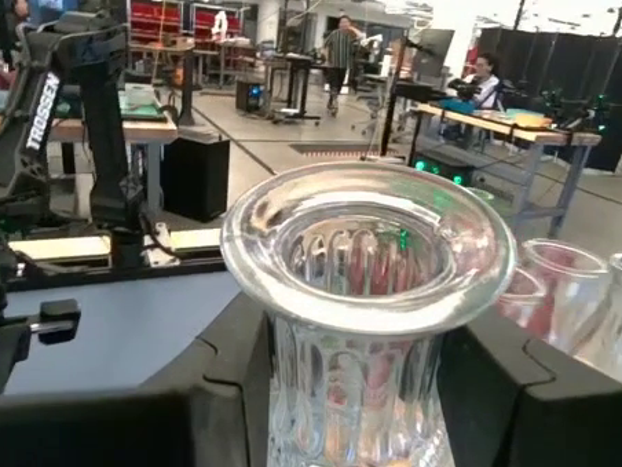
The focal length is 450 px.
the point at (271, 339) observed depth (meters): 0.09
closest between the point at (282, 11) and the point at (163, 115): point at (163, 115)
the point at (408, 328) distance from lens (meters): 0.07
the point at (328, 32) compared to the point at (390, 97), nearer: point at (390, 97)
the point at (534, 316) depth from viewpoint (meters): 0.26
